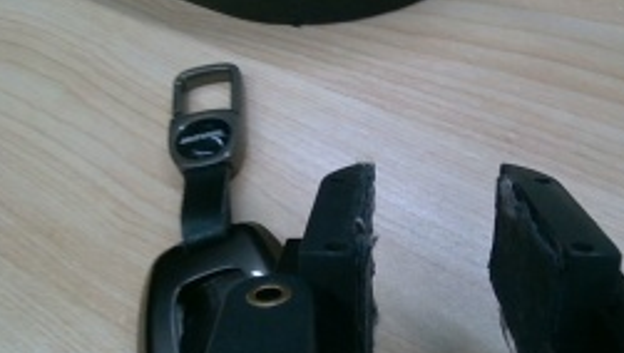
Compute the depth of pixel (292, 8) in camera coordinates. [centimeters]
Answer: 18.4 cm
Compute the depth of pixel (242, 26) in camera coordinates. [centimeters]
Answer: 19.4 cm
Compute the depth of pixel (128, 339) in camera coordinates. [centimeters]
Answer: 13.9 cm
Compute the depth of pixel (58, 1) in camera coordinates. [centimeters]
Answer: 21.8 cm
Compute the depth of pixel (207, 100) in camera coordinates. [centimeters]
Answer: 17.8 cm
Compute the depth of pixel (341, 103) in camera coordinates. [centimeters]
Answer: 16.8 cm
